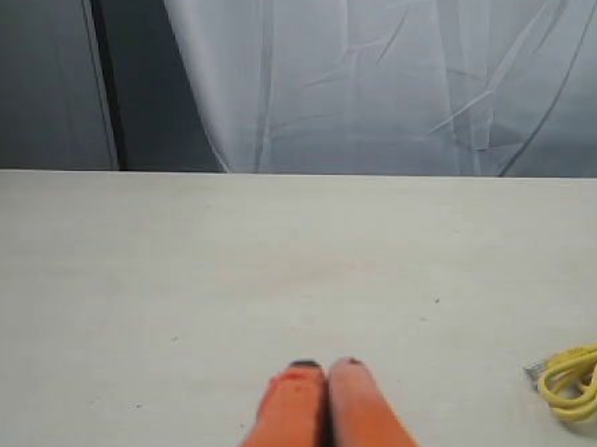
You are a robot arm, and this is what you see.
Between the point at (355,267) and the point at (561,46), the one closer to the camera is the point at (355,267).
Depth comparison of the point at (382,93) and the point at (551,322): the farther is the point at (382,93).
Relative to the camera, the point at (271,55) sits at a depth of 71 centimeters.
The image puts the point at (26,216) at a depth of 61 centimeters.
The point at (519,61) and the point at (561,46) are 4 centimeters apart.
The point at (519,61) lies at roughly 70 centimeters from the camera.
